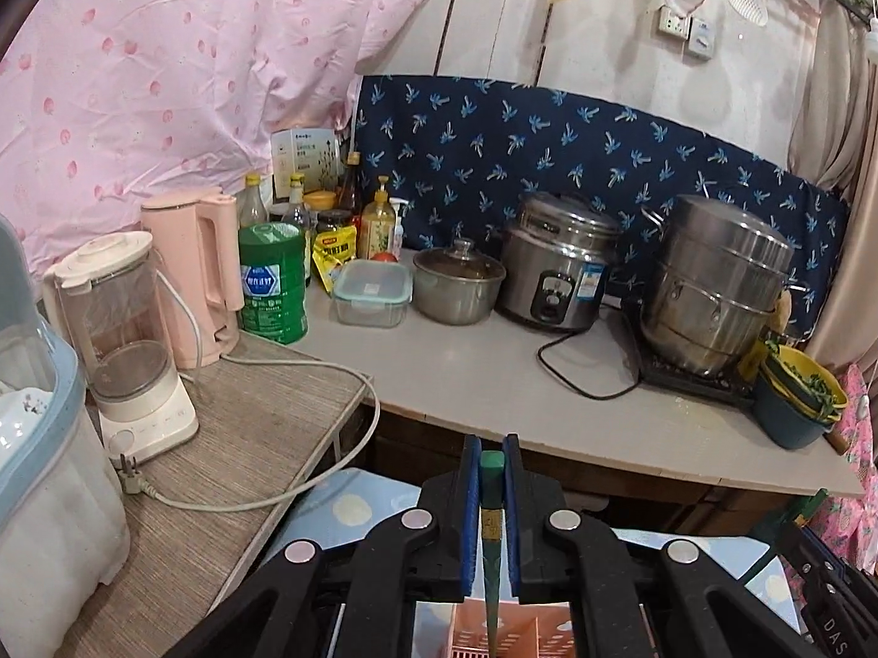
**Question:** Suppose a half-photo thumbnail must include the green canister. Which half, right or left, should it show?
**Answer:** left

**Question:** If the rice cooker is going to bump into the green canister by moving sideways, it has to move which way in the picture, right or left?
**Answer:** left

